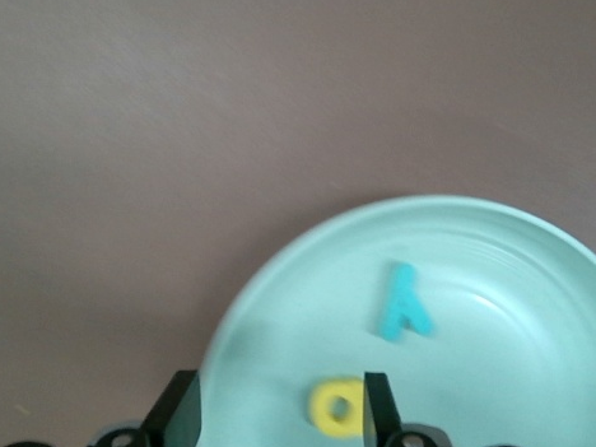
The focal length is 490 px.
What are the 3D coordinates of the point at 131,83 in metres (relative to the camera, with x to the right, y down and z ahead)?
(-0.076, -0.064, 0.227)

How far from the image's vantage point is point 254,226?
0.741 feet

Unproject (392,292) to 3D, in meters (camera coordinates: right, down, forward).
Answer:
(0.042, 0.030, 0.215)

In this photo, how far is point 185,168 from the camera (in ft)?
0.743

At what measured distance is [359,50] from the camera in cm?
22.4

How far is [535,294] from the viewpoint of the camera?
8.36 inches

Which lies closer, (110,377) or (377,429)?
(377,429)

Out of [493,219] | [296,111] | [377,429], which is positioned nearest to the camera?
[377,429]

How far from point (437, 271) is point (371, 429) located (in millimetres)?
101

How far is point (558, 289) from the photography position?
20.9 centimetres

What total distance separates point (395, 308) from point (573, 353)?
81 millimetres

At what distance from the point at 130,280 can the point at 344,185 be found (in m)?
0.107

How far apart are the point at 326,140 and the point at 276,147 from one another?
23mm

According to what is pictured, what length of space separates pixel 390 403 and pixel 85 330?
0.154m

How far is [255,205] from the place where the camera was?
0.226m

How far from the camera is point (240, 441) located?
21.6 cm

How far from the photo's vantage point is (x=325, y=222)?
225 millimetres

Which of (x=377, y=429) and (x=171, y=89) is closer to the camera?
(x=377, y=429)

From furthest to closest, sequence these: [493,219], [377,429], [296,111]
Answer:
1. [296,111]
2. [493,219]
3. [377,429]

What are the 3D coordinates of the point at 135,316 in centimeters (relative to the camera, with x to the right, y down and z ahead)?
(-7.4, 4.2, 22.7)

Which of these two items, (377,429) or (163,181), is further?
(163,181)

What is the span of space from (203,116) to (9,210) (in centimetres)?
9.8

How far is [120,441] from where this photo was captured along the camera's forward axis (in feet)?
0.382
